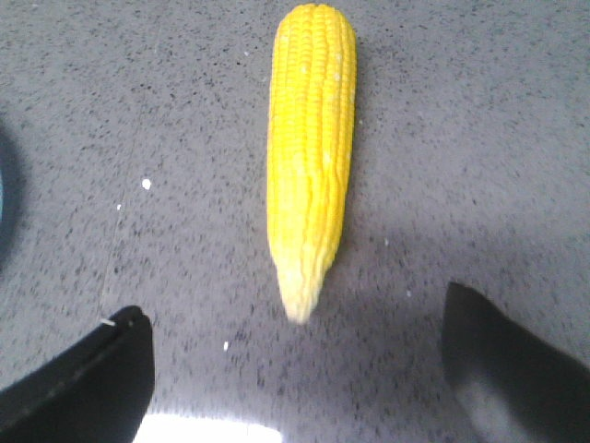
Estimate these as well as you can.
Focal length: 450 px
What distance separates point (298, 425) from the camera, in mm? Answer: Approximately 244 millimetres.
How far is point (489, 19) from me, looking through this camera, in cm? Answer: Approximately 32.2 centimetres.
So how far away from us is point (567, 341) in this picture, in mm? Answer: Approximately 254 millimetres.
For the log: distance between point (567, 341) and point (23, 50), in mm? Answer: Approximately 393 millimetres.
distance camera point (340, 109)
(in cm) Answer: Approximately 25.8 centimetres.
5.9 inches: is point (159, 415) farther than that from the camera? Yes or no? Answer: Yes.
